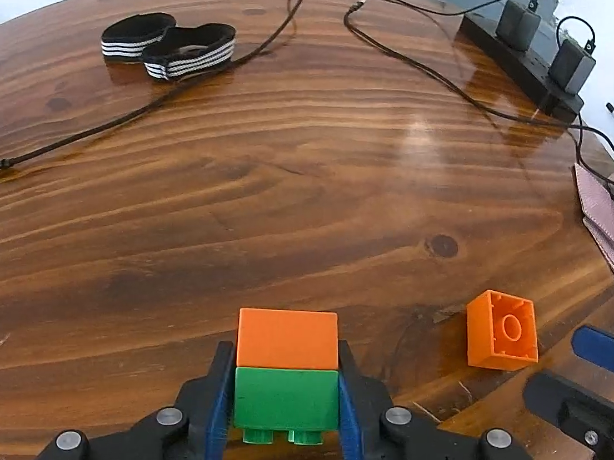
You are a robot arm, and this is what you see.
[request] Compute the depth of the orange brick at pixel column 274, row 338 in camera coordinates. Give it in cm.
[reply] The depth at the orange brick at pixel column 274, row 338 is 10.1 centimetres.
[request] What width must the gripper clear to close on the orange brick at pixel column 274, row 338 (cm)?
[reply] The width of the orange brick at pixel column 274, row 338 is 1.8 centimetres.
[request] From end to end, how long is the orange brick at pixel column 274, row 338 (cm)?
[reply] Taking its longest dimension, the orange brick at pixel column 274, row 338 measures about 3.0 centimetres.
